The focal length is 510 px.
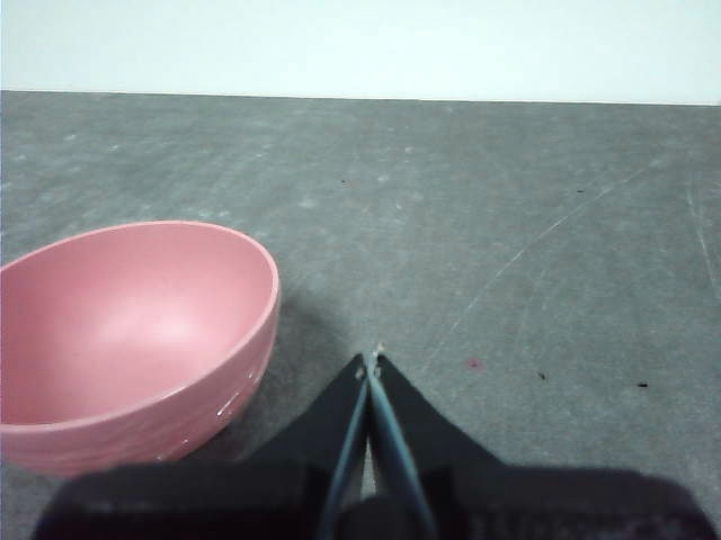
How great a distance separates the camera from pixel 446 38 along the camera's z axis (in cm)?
70.2

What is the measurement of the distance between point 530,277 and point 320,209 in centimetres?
19.6

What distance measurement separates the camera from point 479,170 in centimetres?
52.5

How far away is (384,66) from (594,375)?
0.579 meters

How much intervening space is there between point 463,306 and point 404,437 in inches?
10.14

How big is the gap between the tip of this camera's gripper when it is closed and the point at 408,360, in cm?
16.9

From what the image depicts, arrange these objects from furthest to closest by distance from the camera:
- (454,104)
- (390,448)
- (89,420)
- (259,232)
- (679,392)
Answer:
(454,104) > (259,232) > (679,392) > (89,420) > (390,448)

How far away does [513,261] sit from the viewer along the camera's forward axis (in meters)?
0.382

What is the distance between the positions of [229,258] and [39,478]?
137 millimetres

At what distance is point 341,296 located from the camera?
35.2 centimetres

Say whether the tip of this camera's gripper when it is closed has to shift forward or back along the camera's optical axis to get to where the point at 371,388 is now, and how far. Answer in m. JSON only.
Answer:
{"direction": "back", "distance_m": 0.022}

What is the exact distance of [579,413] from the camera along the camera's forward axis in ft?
0.862

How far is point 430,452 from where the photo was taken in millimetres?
82

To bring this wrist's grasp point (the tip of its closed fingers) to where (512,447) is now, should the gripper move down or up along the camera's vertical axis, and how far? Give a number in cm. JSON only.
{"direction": "down", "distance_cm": 6.1}

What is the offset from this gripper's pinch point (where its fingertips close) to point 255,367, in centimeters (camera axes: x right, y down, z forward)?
(-4.9, 1.6, 8.3)

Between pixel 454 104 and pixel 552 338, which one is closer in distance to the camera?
pixel 552 338

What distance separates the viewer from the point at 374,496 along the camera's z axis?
0.074 metres

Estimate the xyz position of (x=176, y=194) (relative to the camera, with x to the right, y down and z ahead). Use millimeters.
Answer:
(-187, -72, 494)

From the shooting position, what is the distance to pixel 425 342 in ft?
1.022

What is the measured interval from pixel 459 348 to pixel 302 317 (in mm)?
104

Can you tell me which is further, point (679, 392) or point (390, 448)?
point (679, 392)

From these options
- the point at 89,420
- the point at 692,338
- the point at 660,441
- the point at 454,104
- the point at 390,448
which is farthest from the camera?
the point at 454,104

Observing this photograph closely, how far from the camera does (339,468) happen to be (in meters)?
0.084

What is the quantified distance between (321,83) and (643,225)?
0.512 metres

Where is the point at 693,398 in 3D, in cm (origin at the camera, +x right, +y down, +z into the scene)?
(17.0, 6.9, 26.8)

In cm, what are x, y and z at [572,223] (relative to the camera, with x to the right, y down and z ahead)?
(17.0, -3.8, 42.7)
